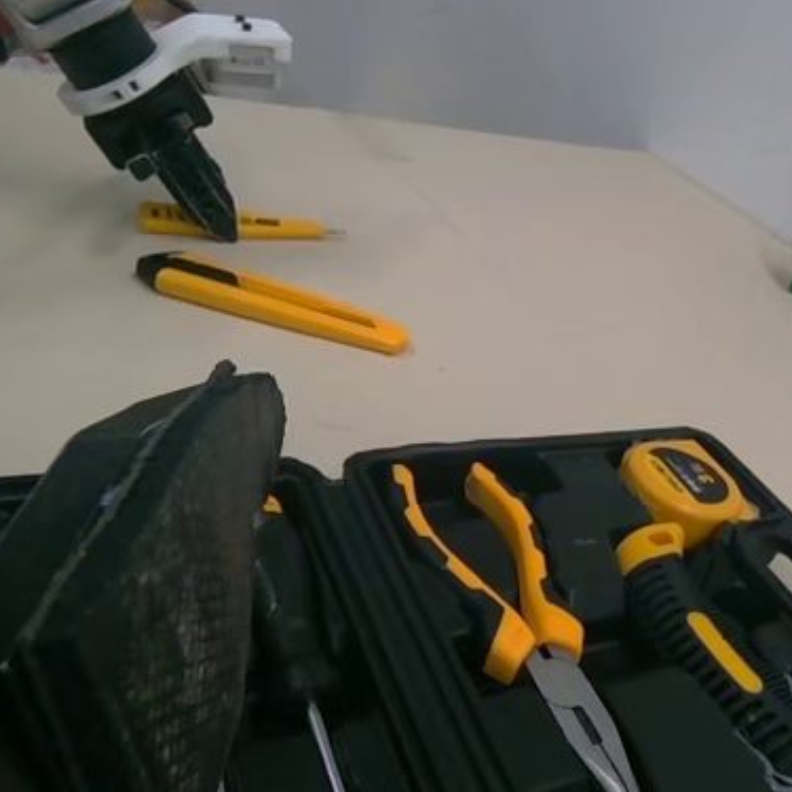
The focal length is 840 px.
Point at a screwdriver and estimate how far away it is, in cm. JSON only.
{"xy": [281, 573], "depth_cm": 25.9}
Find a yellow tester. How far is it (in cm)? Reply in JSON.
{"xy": [681, 484], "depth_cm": 34.9}
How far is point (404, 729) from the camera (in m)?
0.22
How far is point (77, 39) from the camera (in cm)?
41.5
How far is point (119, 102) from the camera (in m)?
0.43
